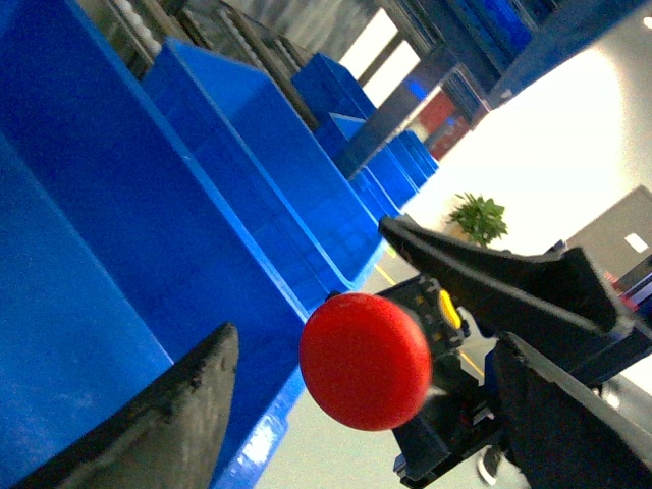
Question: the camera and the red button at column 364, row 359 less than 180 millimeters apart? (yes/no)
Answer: Yes.

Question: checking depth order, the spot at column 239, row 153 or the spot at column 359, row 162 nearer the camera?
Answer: The spot at column 239, row 153.

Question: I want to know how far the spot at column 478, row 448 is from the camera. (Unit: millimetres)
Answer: Approx. 172 millimeters.

